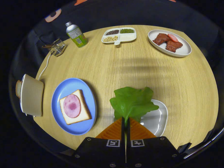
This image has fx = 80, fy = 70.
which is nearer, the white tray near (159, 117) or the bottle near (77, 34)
white tray
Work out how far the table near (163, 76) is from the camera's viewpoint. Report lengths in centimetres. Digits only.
20.9
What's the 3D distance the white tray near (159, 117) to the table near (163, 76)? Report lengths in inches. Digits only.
5.7
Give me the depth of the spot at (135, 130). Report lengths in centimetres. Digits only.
9.0
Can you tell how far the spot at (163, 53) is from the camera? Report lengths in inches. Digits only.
9.3
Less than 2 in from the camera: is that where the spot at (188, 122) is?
no
